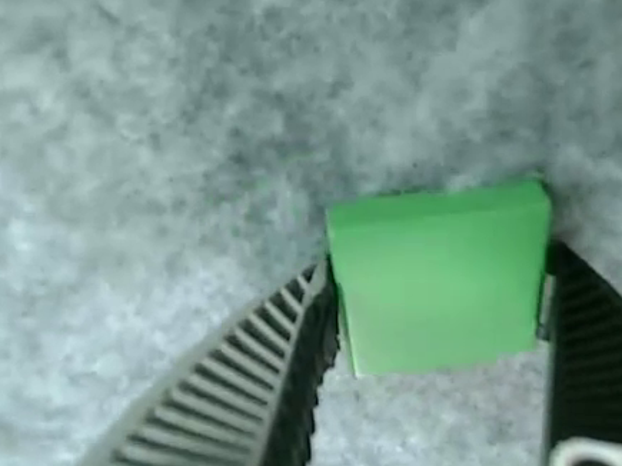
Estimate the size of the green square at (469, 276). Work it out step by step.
True size: about 3.5 cm
Edge pixels: (341, 290), (543, 269)
Size in the image = sqrt((543 - 341)^2 + (290 - 269)^2) = 203 px
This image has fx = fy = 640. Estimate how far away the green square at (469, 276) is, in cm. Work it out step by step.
Depth = focal length * true size / size in the image = 640 * 3.5 / 203 = 11.0 cm
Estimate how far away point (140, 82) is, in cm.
9.2
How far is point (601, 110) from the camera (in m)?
0.104
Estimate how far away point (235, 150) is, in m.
0.100
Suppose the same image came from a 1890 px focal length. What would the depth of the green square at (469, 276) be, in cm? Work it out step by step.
Depth = focal length * true size / size in the image = 1890 * 3.5 / 203 = 32.6 cm
